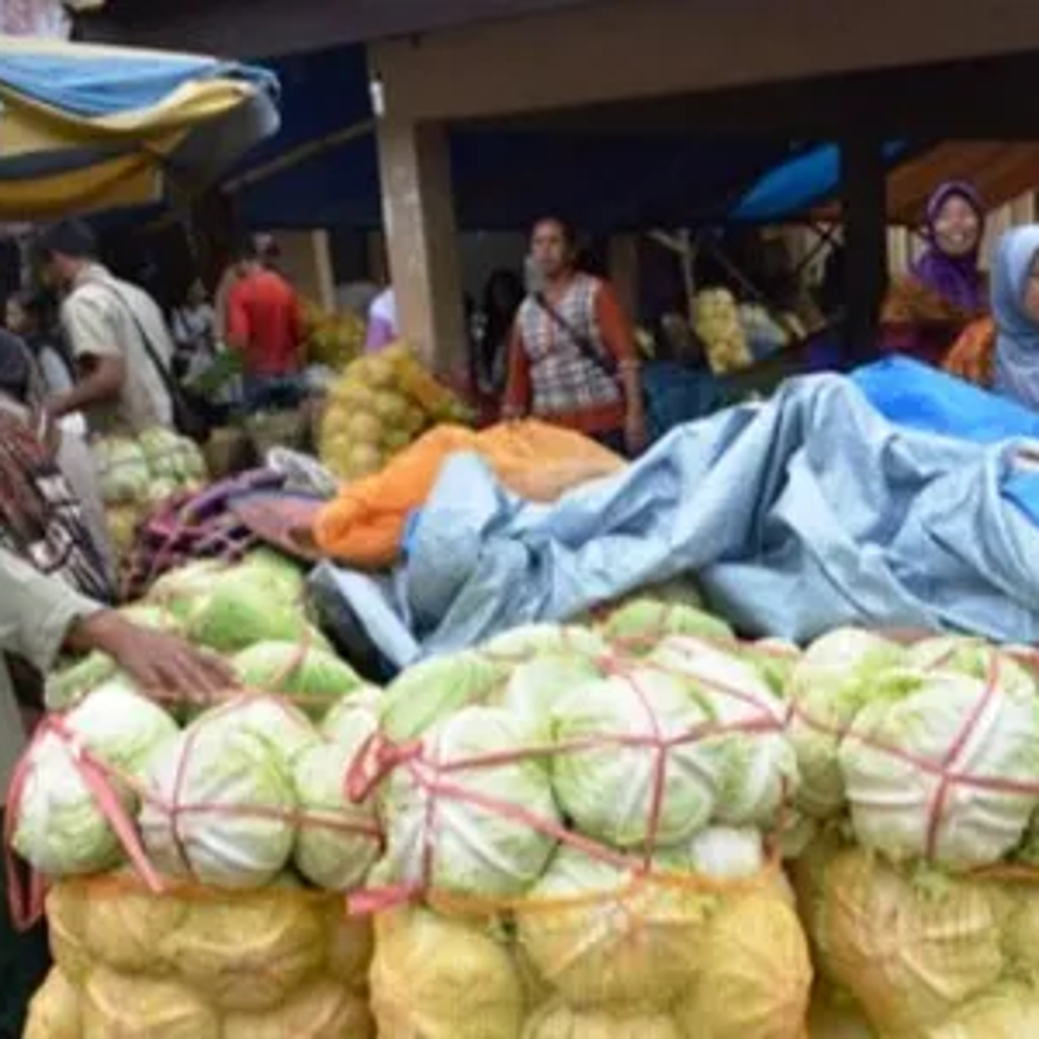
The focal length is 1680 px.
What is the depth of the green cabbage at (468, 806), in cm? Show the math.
Endpoints: (382, 816), (561, 816)
Physical size ≈ 22.8 cm
Size in pixels = 561 − 382 = 179 px
Distance = focal length × physical size ÷ size in pixels = 1680 × 22.8 ÷ 179 = 214.0 cm
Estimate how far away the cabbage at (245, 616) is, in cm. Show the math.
Endpoints: (186, 623), (303, 611)
Physical size ≈ 21.6 cm
Size in pixels = √((303 − 186)² + (623 − 611)²) = 118 px
Distance = focal length × physical size ÷ size in pixels = 1680 × 21.6 ÷ 118 = 307.5 cm
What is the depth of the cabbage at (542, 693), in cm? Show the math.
Endpoints: (578, 653), (520, 717)
Physical size ≈ 11.7 cm
Size in pixels = √((578 − 520)² + (717 − 653)²) = 86 px
Distance = focal length × physical size ÷ size in pixels = 1680 × 11.7 ÷ 86 = 228.6 cm
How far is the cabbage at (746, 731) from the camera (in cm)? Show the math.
Endpoints: (686, 635), (765, 826)
Physical size ≈ 27.1 cm
Size in pixels = √((765 − 686)² + (826 − 635)²) = 207 px
Distance = focal length × physical size ÷ size in pixels = 1680 × 27.1 ÷ 207 = 219.9 cm
